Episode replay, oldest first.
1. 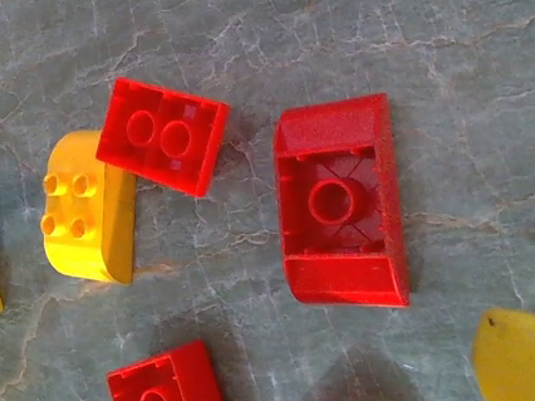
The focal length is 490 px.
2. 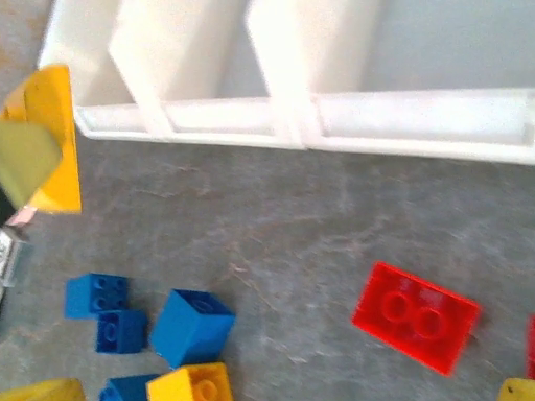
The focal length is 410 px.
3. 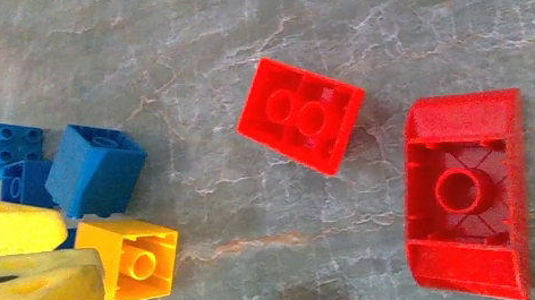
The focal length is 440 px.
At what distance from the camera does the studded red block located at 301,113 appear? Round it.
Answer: 16 cm
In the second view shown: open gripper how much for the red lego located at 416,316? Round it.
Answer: 3 cm
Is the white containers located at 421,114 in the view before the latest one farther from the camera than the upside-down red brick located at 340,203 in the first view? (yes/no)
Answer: yes
